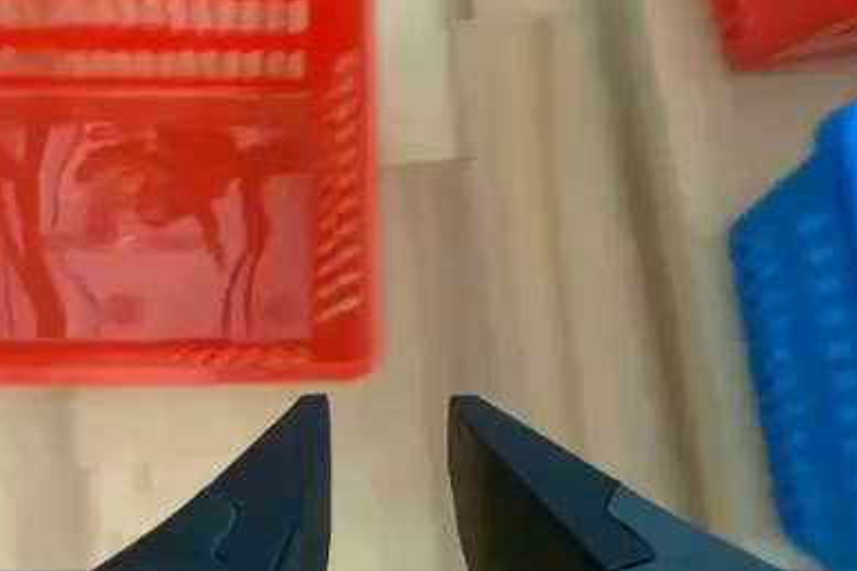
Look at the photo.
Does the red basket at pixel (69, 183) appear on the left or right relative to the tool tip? My answer: left.
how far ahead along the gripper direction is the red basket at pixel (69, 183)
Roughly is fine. 14 cm in the pointing direction.
